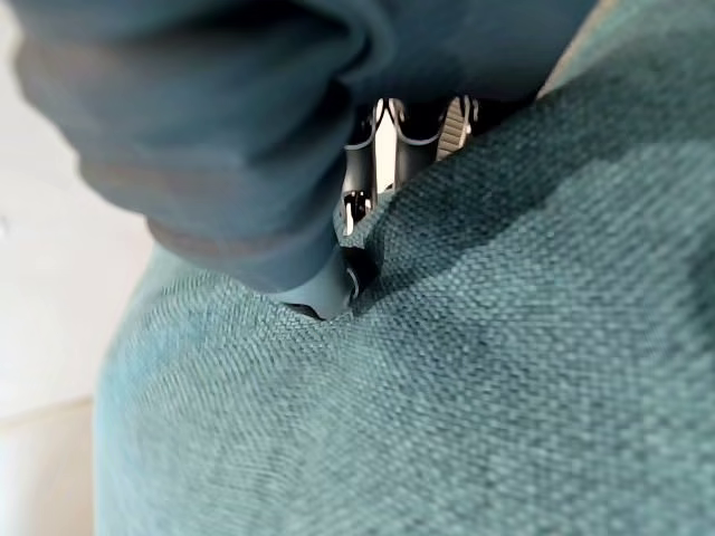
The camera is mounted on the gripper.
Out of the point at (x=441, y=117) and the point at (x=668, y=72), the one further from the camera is the point at (x=441, y=117).
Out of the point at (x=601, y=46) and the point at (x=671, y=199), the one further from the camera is the point at (x=601, y=46).
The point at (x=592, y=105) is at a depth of 7.6 cm.
